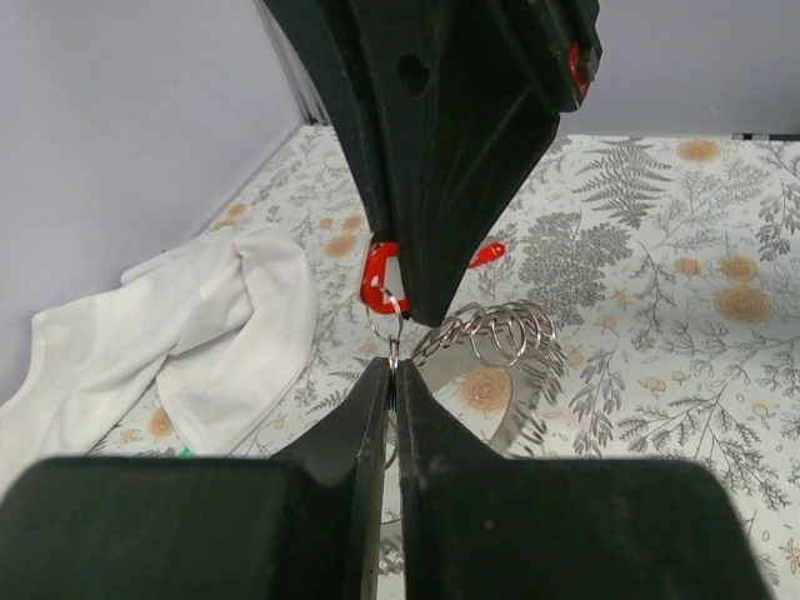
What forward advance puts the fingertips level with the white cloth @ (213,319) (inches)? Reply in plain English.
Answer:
Around 9.0 inches to go.
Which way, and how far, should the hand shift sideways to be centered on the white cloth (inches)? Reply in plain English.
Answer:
7.5 inches to the left to line up with the white cloth.
